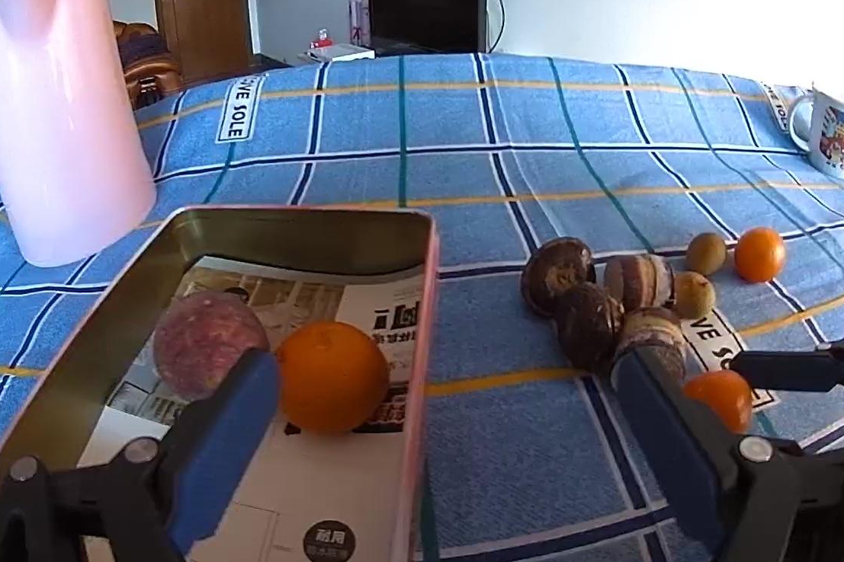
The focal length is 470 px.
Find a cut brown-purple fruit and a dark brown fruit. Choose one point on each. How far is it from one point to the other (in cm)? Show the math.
Cut brown-purple fruit: pixel (563, 264), depth ≈ 22.9 cm
Dark brown fruit: pixel (588, 316), depth ≈ 19.0 cm
Difference across the image ≈ 1.9 cm
Depth difference = 22.9 - 19.0 = 3.9 cm
Straight-line distance = sqrt(difference across the image^2 + depth difference^2) = sqrt(1.9^2 + 3.9^2) = 4.3 cm
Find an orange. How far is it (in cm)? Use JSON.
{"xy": [335, 371], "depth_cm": 15.9}
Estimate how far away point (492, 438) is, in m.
0.172
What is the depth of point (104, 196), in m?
0.272
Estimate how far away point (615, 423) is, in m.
0.174
